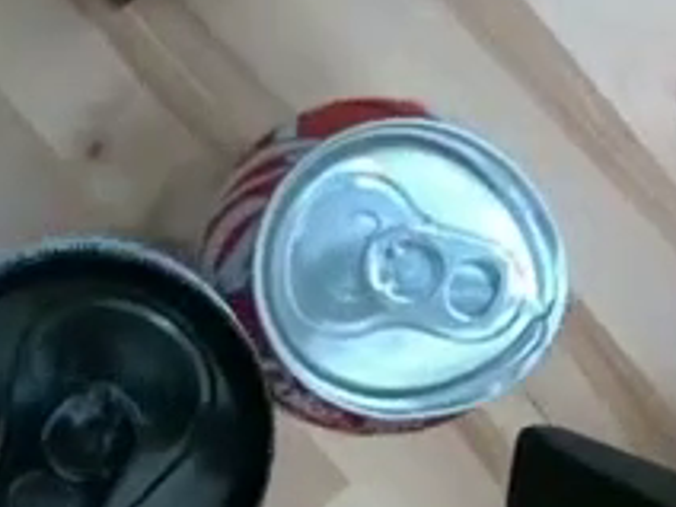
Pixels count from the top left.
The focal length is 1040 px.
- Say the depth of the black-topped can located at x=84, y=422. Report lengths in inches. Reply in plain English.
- Around 5.6 in.
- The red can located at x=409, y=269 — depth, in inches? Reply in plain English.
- About 7.3 in.
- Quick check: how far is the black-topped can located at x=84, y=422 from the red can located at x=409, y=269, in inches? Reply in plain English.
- Looks like 2.6 in.
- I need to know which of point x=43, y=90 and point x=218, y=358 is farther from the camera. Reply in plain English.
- Point x=43, y=90 is more distant.
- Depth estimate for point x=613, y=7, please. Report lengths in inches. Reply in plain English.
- 13.1 in or so.
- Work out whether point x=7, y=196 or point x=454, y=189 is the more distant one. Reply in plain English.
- Point x=7, y=196.
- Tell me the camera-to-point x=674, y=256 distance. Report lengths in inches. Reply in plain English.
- Roughly 13.4 in.
